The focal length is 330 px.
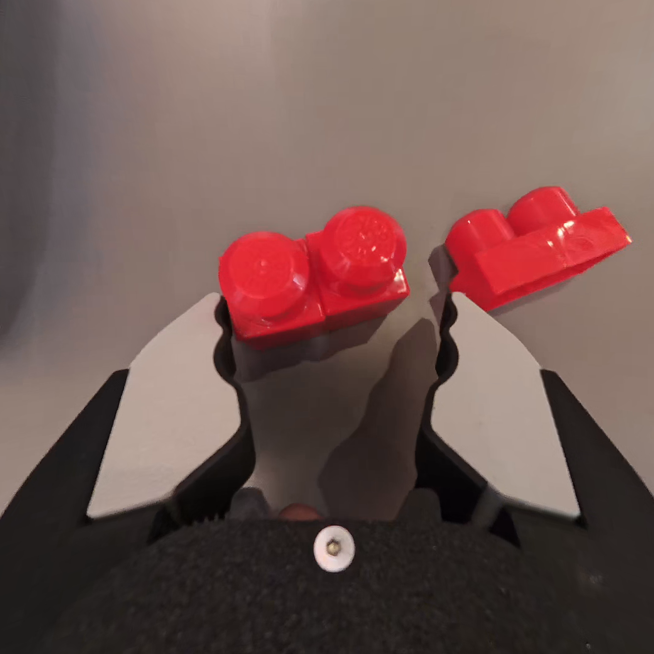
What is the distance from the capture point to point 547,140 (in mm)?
171

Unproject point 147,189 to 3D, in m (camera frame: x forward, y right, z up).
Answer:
(0.162, -0.086, 0.067)

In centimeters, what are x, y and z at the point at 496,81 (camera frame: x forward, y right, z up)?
(17.6, 9.4, 13.6)

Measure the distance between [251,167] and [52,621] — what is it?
0.167m

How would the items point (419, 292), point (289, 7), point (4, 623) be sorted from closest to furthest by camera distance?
point (4, 623)
point (419, 292)
point (289, 7)

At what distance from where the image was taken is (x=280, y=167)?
16.6cm

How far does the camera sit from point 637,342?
6.11 inches

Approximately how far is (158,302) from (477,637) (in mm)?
155

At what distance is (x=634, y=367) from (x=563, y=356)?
3.5 cm

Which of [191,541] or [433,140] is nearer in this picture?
[191,541]

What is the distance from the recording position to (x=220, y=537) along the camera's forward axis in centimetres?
5.2

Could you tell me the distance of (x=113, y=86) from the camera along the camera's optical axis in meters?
0.170

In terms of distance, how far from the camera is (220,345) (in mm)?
98

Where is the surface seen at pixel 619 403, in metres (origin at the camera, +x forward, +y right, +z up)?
(0.151, 0.136, -0.035)

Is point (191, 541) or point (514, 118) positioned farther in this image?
point (514, 118)

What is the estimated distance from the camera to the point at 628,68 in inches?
7.07

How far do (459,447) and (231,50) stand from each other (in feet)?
0.713

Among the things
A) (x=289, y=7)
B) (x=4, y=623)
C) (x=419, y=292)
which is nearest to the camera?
(x=4, y=623)

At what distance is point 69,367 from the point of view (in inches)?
5.86

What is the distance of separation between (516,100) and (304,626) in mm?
234

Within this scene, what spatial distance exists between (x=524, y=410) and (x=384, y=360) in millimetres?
80

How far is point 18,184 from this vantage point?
16.1 centimetres
